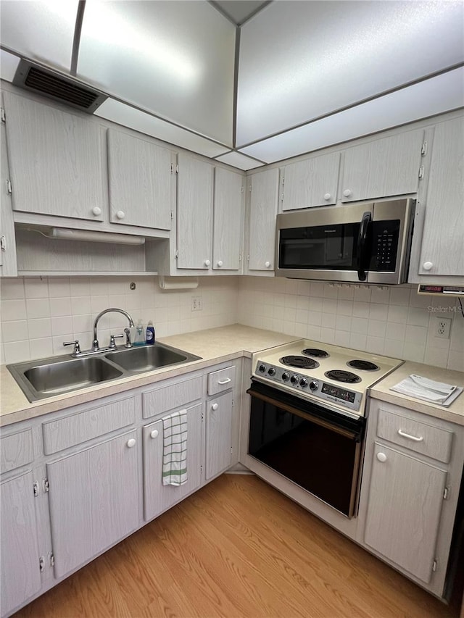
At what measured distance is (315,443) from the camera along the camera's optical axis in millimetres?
1689

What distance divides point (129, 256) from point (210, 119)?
1010 mm

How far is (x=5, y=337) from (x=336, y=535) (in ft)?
7.18

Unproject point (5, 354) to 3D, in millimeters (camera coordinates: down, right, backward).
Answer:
(245, -1213, -1612)

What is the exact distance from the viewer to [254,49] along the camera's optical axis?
3.81ft

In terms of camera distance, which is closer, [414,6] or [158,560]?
[414,6]

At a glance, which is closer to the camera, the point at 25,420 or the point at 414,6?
the point at 414,6

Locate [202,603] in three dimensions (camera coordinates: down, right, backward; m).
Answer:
(1.37, -0.14, -1.41)

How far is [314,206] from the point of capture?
193cm

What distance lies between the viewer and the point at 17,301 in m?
1.63

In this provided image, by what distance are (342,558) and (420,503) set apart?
1.99ft

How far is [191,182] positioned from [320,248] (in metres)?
0.96

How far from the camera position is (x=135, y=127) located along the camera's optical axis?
1.64 metres

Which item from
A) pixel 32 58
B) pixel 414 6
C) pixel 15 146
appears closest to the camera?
pixel 414 6

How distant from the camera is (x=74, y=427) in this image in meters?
1.32

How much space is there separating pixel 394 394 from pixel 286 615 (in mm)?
1117

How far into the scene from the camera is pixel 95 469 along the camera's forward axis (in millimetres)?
1400

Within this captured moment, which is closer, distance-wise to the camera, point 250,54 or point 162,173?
point 250,54

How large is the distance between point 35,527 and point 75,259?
135 centimetres

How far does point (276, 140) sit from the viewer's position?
1762mm

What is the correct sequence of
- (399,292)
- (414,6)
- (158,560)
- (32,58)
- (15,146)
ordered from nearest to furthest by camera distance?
(414,6) < (32,58) < (15,146) < (158,560) < (399,292)

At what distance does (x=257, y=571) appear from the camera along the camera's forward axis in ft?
5.11

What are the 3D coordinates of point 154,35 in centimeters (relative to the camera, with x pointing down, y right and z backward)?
(-98, -28, -108)
